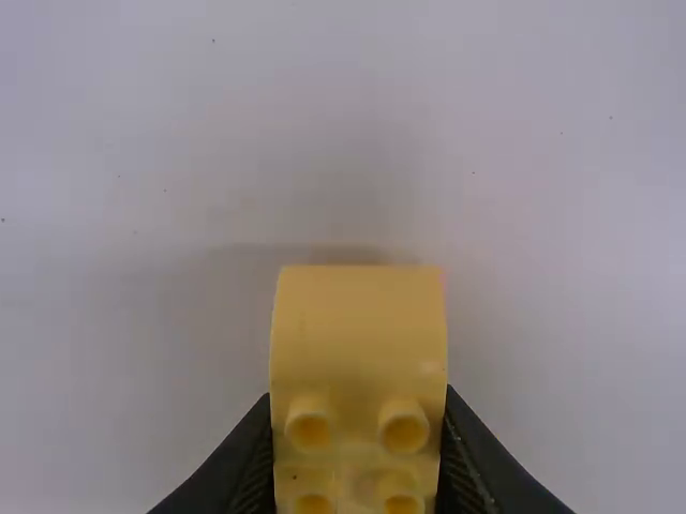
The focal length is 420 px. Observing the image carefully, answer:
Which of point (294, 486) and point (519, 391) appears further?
point (519, 391)

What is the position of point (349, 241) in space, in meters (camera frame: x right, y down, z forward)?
(-0.001, -0.005, 0.103)

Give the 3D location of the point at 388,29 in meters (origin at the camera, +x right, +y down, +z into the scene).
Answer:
(0.008, -0.052, 0.094)

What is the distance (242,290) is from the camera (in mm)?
105

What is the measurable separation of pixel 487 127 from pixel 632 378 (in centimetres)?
7.8

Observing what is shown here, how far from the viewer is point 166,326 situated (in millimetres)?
106

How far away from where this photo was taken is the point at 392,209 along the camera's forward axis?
0.102m

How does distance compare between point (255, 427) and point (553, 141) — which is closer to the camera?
point (255, 427)

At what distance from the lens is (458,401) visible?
0.083 meters

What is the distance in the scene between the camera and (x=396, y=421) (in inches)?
2.91

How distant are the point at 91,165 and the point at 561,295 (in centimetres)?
12.0

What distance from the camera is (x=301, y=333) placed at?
0.075 m

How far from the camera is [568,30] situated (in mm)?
94

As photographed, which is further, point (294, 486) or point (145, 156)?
point (145, 156)

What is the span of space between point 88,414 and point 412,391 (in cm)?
9.1

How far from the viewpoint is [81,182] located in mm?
99
